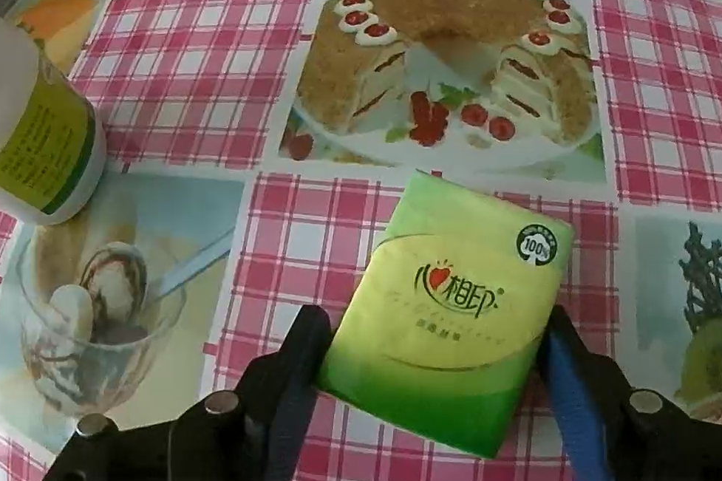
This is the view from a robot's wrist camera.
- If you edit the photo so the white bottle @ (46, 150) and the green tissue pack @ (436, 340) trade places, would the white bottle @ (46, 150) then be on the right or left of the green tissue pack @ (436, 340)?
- right
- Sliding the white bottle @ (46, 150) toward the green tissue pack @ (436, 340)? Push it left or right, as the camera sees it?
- right
